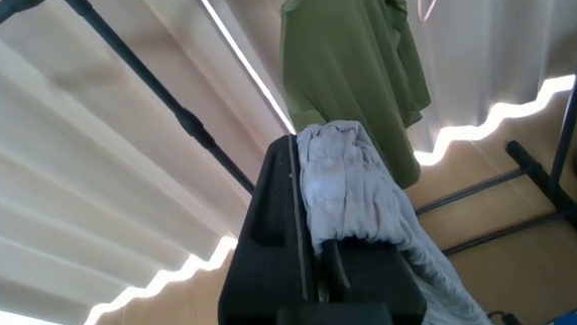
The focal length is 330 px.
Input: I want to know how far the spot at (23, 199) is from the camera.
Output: Roughly 37.2in.
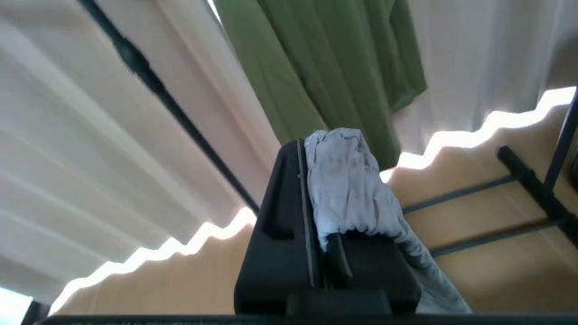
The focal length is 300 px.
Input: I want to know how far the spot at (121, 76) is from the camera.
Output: Roughly 28.5in.
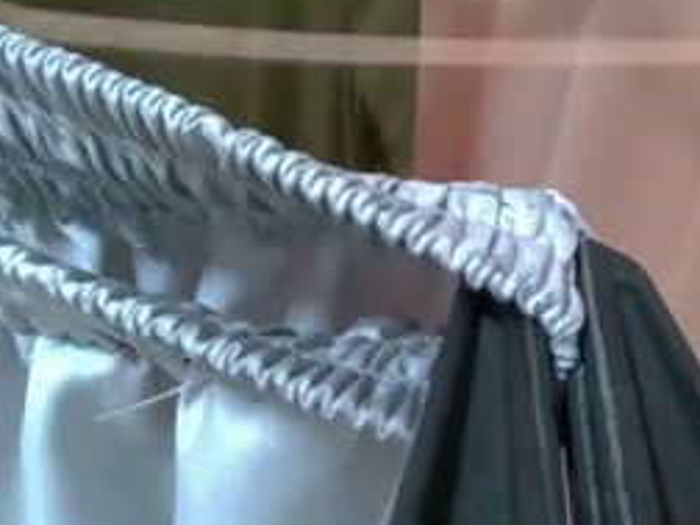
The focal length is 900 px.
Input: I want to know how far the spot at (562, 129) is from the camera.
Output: Roughly 24.6in.
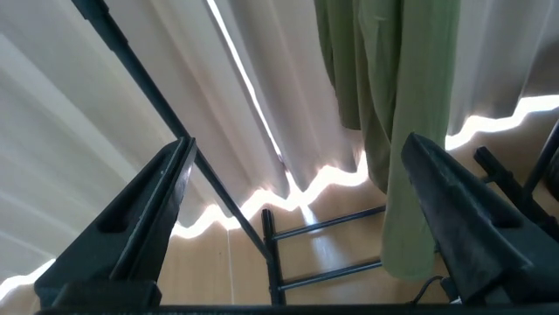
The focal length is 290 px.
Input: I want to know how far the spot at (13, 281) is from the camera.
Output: Roughly 44.6in.
